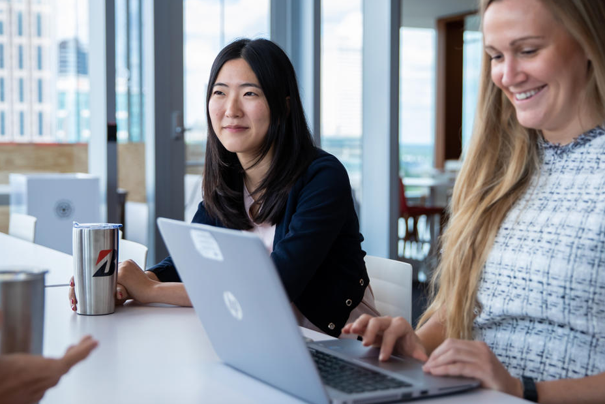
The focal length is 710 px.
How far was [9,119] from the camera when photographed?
6139 mm

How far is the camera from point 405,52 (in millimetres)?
10526

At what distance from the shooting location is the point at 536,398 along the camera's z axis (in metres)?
0.94

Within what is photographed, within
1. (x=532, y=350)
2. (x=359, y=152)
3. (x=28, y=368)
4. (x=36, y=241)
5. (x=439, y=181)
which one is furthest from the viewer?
(x=439, y=181)

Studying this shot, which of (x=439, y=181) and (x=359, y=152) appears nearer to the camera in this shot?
(x=359, y=152)

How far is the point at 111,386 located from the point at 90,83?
3164mm

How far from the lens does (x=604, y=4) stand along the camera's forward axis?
118 cm

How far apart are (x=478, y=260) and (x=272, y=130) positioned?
72cm

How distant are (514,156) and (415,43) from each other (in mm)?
9667

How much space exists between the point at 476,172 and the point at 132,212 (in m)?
2.74

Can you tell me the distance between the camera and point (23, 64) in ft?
20.6

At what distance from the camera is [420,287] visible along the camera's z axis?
543 centimetres

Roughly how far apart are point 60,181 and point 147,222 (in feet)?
1.63

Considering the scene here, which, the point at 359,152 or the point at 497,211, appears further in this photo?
the point at 359,152

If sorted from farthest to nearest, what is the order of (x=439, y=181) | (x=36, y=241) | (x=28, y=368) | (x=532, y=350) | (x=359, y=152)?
(x=439, y=181), (x=359, y=152), (x=36, y=241), (x=532, y=350), (x=28, y=368)

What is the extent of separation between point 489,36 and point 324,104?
310cm

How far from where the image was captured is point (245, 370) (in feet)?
3.13

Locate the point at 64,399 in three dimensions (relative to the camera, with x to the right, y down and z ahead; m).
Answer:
(-0.28, 0.24, 0.85)

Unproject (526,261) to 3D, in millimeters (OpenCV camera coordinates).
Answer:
(382, 101, 1212)

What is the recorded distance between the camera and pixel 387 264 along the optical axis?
5.84 feet

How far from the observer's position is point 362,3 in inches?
168

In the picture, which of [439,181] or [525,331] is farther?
[439,181]

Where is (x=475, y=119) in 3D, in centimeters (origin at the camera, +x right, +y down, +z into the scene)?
(35, -17, 142)
